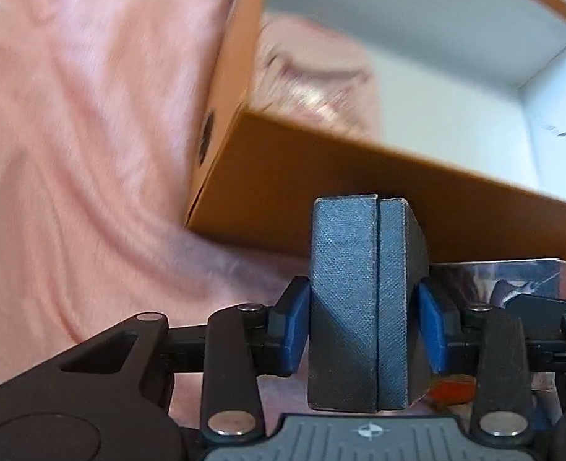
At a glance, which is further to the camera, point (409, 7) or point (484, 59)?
point (484, 59)

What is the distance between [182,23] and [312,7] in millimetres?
114

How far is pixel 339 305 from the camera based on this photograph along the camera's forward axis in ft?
0.425

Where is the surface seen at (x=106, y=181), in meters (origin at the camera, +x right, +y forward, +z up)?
(-0.091, 0.222, 0.022)

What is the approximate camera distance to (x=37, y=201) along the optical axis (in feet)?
0.612

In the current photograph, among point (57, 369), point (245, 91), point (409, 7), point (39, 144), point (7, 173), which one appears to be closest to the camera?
point (57, 369)

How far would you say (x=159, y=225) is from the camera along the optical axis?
8.96 inches

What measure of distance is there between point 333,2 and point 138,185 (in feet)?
0.718

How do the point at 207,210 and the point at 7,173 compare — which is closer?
the point at 7,173

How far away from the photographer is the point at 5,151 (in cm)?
17.2

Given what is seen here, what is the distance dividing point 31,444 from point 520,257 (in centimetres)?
25.6

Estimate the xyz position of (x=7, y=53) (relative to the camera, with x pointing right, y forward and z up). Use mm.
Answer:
(-149, 198, 84)

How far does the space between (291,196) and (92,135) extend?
117 mm

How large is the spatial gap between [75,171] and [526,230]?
22.7 cm

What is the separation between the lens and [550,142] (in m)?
0.355

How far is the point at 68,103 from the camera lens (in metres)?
0.221

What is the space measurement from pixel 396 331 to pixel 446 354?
2.9 cm

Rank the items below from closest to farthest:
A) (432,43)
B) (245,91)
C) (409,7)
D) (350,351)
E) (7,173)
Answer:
(350,351) → (245,91) → (7,173) → (409,7) → (432,43)

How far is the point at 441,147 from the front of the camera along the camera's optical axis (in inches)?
13.19

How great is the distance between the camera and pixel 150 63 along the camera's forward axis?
0.846 ft

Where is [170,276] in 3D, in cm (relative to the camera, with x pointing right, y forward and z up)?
(-5.4, 21.7, -2.3)

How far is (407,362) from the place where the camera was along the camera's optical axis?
0.121m

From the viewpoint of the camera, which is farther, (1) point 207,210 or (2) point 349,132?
(2) point 349,132
